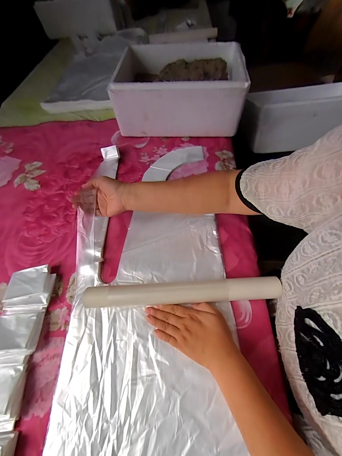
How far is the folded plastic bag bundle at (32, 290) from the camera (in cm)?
38.8
